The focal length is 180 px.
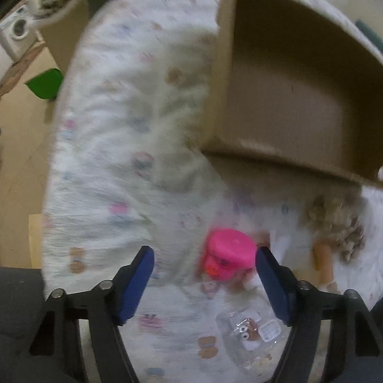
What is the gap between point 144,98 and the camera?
0.632 ft

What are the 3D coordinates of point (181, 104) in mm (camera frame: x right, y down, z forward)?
(-13, -99, 192)

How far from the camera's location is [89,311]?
5.3 centimetres

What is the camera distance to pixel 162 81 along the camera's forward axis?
0.194 meters

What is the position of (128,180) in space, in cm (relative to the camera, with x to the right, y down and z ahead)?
(-5.8, -1.1, 16.1)

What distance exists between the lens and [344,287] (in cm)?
14.7

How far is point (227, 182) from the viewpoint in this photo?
0.552ft

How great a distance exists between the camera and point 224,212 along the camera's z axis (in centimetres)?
16.3

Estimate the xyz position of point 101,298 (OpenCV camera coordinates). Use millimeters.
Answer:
(-40, 46, 62)

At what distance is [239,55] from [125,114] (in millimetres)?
156

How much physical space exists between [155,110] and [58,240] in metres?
0.175

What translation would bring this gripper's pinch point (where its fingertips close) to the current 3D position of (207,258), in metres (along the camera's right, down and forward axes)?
(0.004, 0.017, 0.020)

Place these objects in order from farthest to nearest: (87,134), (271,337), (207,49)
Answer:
(207,49)
(87,134)
(271,337)

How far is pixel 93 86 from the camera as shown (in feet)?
0.571

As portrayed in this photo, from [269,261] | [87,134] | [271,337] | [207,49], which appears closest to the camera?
[269,261]

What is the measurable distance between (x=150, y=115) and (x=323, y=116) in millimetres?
226

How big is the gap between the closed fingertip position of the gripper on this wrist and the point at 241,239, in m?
0.040

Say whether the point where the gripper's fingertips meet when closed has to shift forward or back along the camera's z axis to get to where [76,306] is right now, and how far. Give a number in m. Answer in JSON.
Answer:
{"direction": "back", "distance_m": 0.072}

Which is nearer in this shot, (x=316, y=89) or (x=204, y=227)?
(x=204, y=227)

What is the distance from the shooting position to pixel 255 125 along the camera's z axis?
18.5 cm

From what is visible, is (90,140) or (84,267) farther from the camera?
(90,140)

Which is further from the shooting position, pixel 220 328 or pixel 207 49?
pixel 207 49

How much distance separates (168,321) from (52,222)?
0.149m

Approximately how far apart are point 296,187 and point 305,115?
9.8cm

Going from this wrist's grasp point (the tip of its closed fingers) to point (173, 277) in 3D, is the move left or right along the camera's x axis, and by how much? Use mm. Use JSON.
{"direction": "left", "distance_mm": 27}

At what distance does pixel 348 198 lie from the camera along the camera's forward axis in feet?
0.605

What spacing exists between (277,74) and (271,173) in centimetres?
13.4
